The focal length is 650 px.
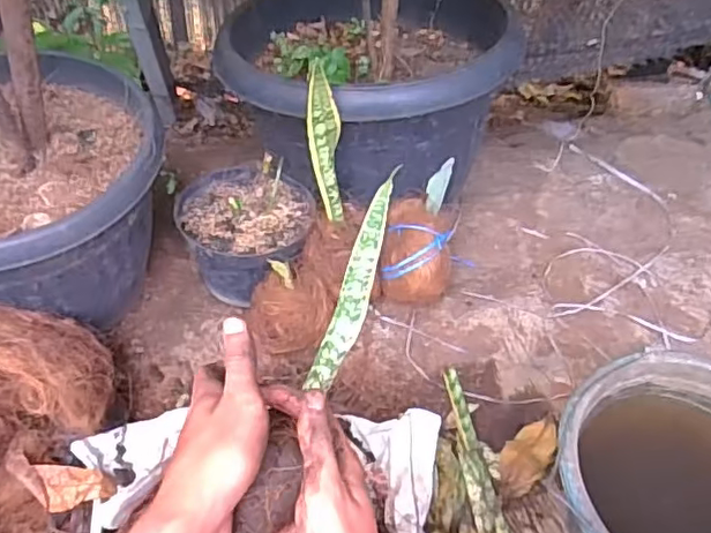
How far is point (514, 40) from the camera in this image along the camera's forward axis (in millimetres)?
772

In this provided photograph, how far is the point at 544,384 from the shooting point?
2.612 feet

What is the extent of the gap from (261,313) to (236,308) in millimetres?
93

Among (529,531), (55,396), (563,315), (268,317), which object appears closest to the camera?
(55,396)

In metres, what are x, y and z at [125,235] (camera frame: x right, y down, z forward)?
(-0.258, -0.034, 0.731)

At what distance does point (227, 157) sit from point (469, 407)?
25.07 inches

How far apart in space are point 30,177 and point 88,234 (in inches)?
6.59

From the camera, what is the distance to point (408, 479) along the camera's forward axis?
26.05 inches

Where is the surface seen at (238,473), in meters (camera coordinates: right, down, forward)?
(-0.062, 0.109, 0.340)

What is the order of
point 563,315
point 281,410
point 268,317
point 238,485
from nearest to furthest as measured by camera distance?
point 238,485 → point 281,410 → point 268,317 → point 563,315

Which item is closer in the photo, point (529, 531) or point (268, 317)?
point (529, 531)

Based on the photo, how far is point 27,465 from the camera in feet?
2.132

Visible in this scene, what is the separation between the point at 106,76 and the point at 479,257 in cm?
55.2

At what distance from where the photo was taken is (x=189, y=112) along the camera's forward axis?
1390 mm

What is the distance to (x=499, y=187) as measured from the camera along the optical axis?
1.056 meters

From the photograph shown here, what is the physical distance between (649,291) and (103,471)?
0.738 meters

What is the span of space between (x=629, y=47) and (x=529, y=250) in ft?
1.867

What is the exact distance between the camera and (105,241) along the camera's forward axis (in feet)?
2.299

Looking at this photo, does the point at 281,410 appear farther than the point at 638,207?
No

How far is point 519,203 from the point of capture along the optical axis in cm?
102.6

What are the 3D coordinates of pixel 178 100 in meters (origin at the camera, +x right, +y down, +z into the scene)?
(-0.379, -0.353, 1.400)

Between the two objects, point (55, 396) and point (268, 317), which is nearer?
point (55, 396)

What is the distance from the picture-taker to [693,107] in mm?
1302
